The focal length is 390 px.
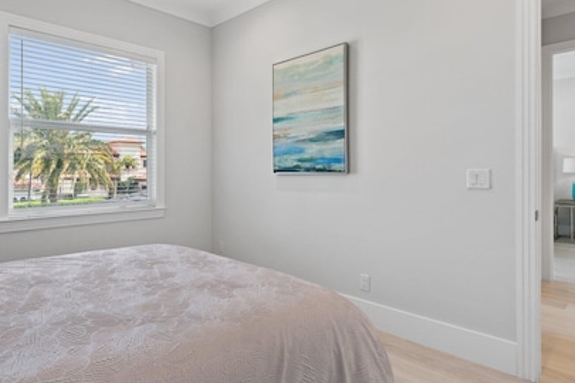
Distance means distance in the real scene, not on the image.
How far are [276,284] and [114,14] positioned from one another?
2.89m

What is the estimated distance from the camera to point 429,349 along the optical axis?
105 inches

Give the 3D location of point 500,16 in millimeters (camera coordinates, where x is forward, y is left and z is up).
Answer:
(2303, -1181, 994)

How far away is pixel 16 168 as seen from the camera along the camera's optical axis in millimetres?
2771

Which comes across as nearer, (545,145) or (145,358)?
(145,358)

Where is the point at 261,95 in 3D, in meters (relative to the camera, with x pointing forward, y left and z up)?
(3.56, 0.25, 0.89)

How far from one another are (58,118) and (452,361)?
3.28 meters

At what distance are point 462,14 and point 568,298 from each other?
2830 mm

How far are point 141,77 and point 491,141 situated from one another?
114 inches

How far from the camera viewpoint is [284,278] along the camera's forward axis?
5.77ft

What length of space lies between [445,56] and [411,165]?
71cm

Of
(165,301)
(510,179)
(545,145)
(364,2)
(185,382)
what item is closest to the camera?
(185,382)

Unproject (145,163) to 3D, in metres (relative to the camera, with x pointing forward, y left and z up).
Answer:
(3.61, 1.37, 0.27)

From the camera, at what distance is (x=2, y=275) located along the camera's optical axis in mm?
1691

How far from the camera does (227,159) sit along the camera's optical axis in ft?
12.9

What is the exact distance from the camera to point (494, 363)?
7.94ft

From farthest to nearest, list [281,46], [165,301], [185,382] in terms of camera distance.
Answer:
[281,46]
[165,301]
[185,382]

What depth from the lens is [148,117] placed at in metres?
3.59

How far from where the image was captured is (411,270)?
2.76m

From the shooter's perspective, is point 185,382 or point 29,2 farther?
point 29,2

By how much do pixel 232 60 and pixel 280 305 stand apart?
301 centimetres

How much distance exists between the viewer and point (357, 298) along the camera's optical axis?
10.0 feet

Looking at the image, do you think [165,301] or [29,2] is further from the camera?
[29,2]
